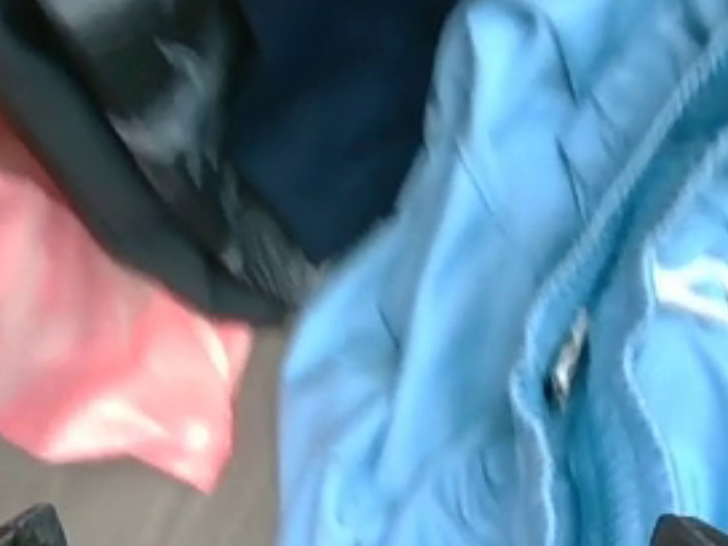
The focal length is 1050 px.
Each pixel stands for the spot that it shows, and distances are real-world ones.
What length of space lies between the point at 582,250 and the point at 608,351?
0.119ft

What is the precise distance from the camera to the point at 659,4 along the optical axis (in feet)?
1.318

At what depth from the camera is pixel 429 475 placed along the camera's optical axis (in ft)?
1.229

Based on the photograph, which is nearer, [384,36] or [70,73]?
[70,73]

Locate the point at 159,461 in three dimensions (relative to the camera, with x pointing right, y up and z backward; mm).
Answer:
(-82, -76, -419)

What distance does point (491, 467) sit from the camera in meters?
0.376

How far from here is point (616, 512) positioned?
349mm

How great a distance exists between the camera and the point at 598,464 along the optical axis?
1.180 ft

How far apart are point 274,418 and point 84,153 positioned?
15.3cm

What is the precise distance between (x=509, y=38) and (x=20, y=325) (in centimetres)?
19.9

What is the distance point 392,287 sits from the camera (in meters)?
0.415

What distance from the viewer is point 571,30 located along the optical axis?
1.290ft

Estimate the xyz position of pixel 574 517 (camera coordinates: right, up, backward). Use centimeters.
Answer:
(7.5, -8.7, -36.8)

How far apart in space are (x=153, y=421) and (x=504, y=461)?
13.9cm

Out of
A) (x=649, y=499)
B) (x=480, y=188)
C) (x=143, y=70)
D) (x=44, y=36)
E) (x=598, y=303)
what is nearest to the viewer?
(x=44, y=36)

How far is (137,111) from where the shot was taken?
317mm

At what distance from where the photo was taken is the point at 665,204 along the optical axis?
1.137 feet

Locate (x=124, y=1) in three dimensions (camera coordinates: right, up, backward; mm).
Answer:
(-62, 70, -285)

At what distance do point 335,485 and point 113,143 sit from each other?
0.140 meters

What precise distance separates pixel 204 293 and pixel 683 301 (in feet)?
0.599

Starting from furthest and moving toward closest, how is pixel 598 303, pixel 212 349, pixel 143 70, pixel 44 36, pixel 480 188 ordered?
1. pixel 212 349
2. pixel 480 188
3. pixel 598 303
4. pixel 143 70
5. pixel 44 36

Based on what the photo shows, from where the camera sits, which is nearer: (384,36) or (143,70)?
(143,70)
